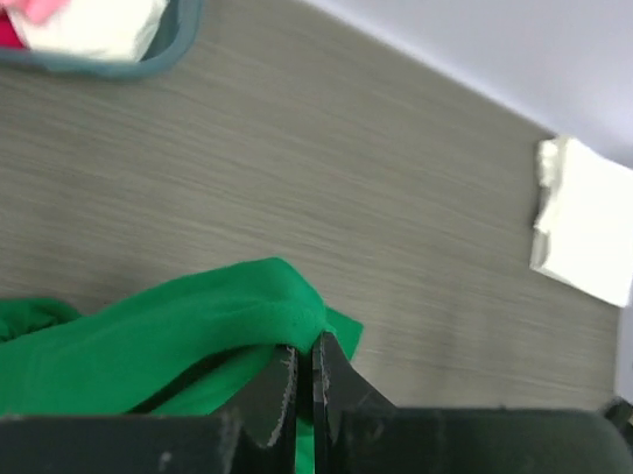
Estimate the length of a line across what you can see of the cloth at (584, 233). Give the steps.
True size ≈ 23.2 cm
Opposite edges: (577, 287), (595, 153)
Size in the image = sqrt((595 - 577)^2 + (287 - 153)^2) = 135 px
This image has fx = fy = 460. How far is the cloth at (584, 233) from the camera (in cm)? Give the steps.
Depth = focal length * true size / size in the image = 460 * 23.2 / 135 = 79.1 cm
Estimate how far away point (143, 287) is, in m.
0.48
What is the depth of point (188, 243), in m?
0.50
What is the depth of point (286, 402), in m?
0.09
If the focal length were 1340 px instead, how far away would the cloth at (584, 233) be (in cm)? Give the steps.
Depth = focal length * true size / size in the image = 1340 * 23.2 / 135 = 230.3 cm
